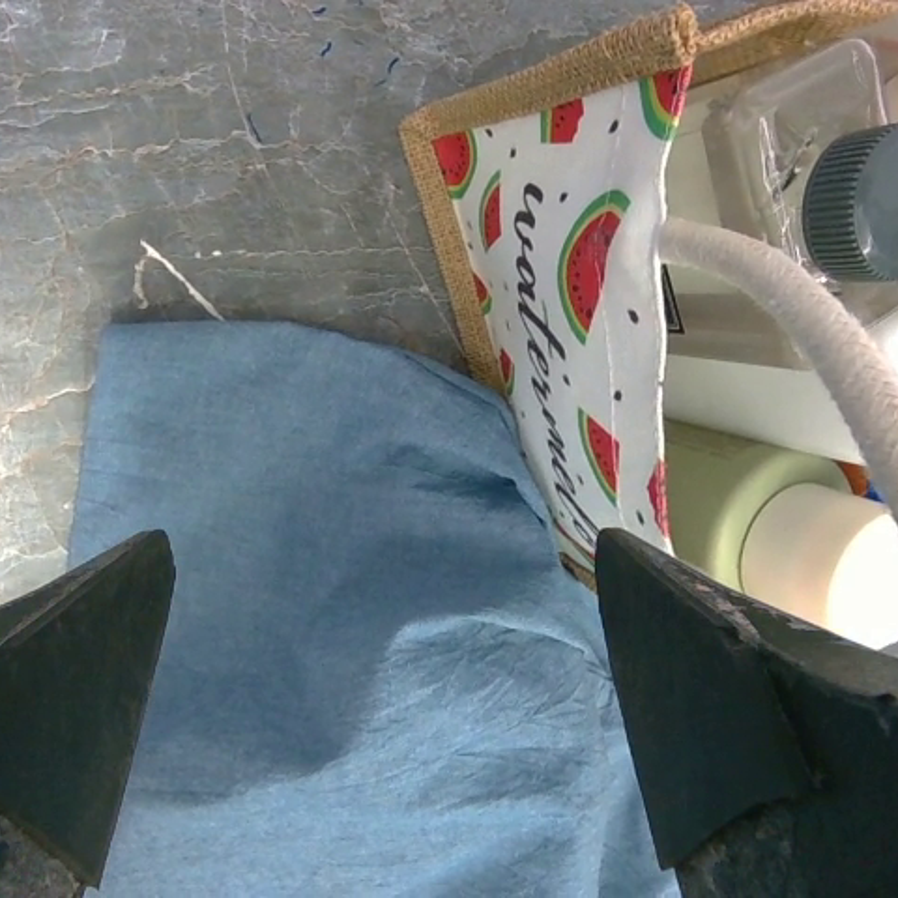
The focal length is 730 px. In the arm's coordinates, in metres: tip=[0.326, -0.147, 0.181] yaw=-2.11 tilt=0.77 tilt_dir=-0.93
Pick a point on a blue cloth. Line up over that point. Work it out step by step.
Blue cloth: pixel (386, 715)
Spot straight below the gripper: (248, 431)
Error right in the image ≈ 0.032 m
Error up in the image ≈ -0.091 m
Image right, in the arm's axes = (cos(yaw), sin(yaw)) = (cos(-2.11), sin(-2.11)) = (-0.513, -0.858)
Image up, in the arm's axes = (-sin(yaw), cos(yaw)) = (0.858, -0.513)
Move = error right * image right + error up * image up = 0.032 * (-0.513, -0.858) + (-0.091) * (0.858, -0.513) = (-0.094, 0.019) m
New position = tip + move = (0.326, -0.147) + (-0.094, 0.019) = (0.232, -0.128) m
Distance to move = sqrt((-0.094)^2 + 0.019^2) = 0.096 m
Lined up already (within 0.02 m)? 0.096 >= 0.02, so no
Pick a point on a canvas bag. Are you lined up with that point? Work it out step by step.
Canvas bag: pixel (535, 167)
Spot straight below the gripper: (248, 431)
Error right in the image ≈ 0.085 m
Error up in the image ≈ 0.093 m
Image right, in the arm's axes = (cos(yaw), sin(yaw)) = (cos(-2.11), sin(-2.11)) = (-0.513, -0.858)
Image up, in the arm's axes = (-sin(yaw), cos(yaw)) = (0.858, -0.513)
Move = error right * image right + error up * image up = 0.085 * (-0.513, -0.858) + 0.093 * (0.858, -0.513) = (0.036, -0.121) m
New position = tip + move = (0.326, -0.147) + (0.036, -0.121) = (0.362, -0.268) m
Distance to move = sqrt(0.036^2 + (-0.121)^2) = 0.126 m
Lined up (within 0.02 m)? 0.126 >= 0.02, so no
